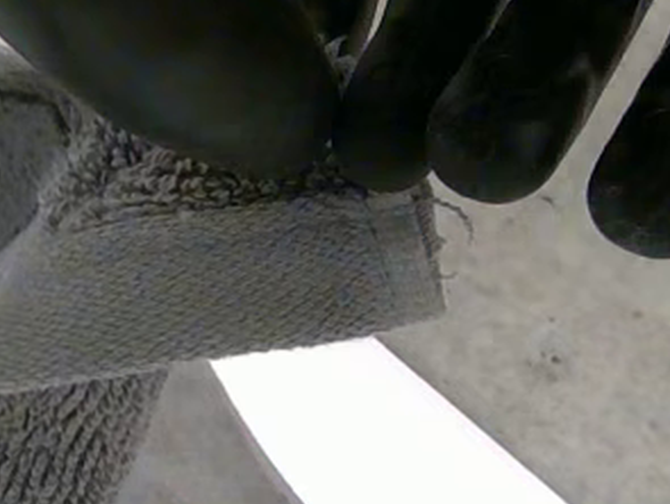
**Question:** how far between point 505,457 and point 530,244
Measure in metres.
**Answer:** 0.16 m

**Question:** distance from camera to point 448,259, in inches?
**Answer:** 27 in

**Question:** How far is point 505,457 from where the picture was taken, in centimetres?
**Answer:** 64 cm

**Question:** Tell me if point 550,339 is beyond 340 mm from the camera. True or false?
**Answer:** True

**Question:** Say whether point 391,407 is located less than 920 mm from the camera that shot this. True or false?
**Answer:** True

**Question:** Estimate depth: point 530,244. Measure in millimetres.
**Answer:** 647 mm

